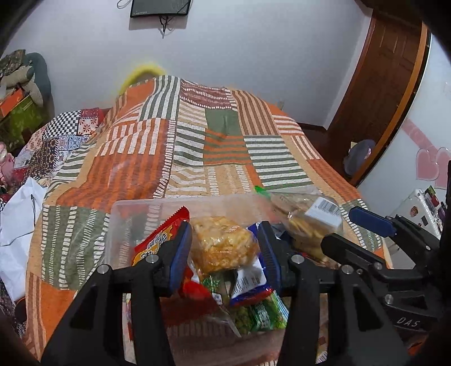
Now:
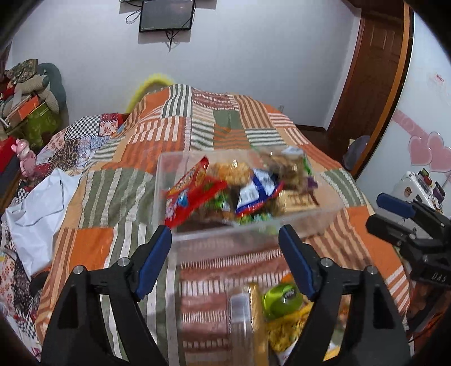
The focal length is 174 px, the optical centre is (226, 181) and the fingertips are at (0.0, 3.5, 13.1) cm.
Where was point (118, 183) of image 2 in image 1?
[73, 230]
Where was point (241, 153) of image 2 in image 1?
[243, 197]
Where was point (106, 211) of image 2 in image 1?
[63, 269]
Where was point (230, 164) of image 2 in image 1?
[226, 241]
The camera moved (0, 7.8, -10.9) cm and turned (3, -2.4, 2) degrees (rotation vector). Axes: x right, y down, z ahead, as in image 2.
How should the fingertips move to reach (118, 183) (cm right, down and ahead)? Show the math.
In image 1: (73, 230)
Lens distortion: too large to triangulate
Depth ≈ 27.1 cm
Right of the camera ≈ -19.6 cm
Down from the camera ≈ 0.3 cm
From the fingertips = (right, down, depth) − fingertips = (-19.6, 0.3, 27.1) − (0.0, 3.5, 13.1) = (-19.6, -3.2, 14.0) cm
Would closing now pinch that exact spot? no
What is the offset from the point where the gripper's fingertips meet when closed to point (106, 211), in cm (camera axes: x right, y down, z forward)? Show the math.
In image 1: (63, 269)
Lens distortion: too large to triangulate
Depth ≈ 23.3 cm
Right of the camera ≈ -19.6 cm
Down from the camera ≈ 4.8 cm
From the fingertips = (right, down, depth) − fingertips = (-19.6, 4.8, 23.3) − (0.0, 3.5, 13.1) = (-19.6, 1.3, 10.2) cm
Would closing now pinch that exact spot? no
